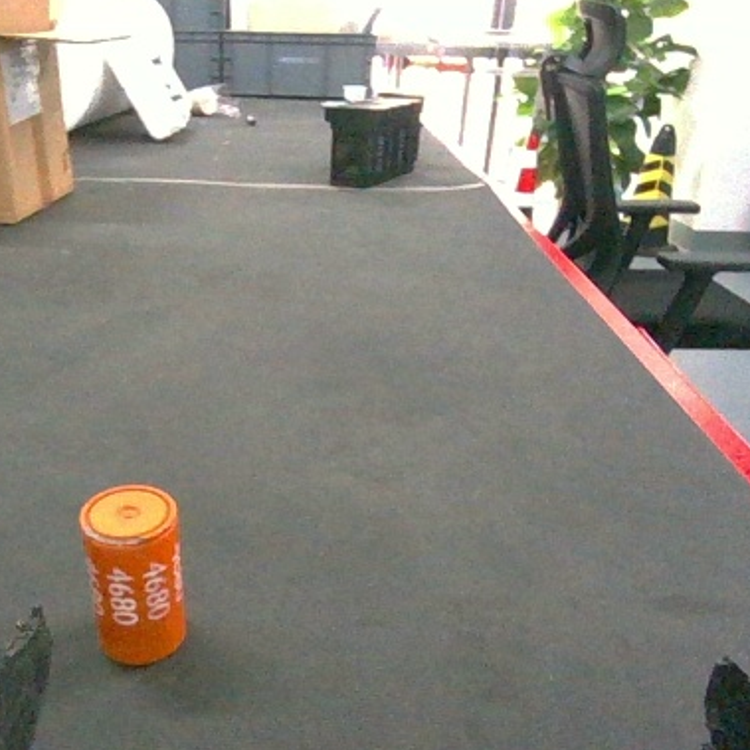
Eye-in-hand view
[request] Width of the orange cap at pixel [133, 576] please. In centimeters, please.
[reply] 4.2 cm
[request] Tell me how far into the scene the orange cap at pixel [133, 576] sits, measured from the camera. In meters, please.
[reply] 0.371 m
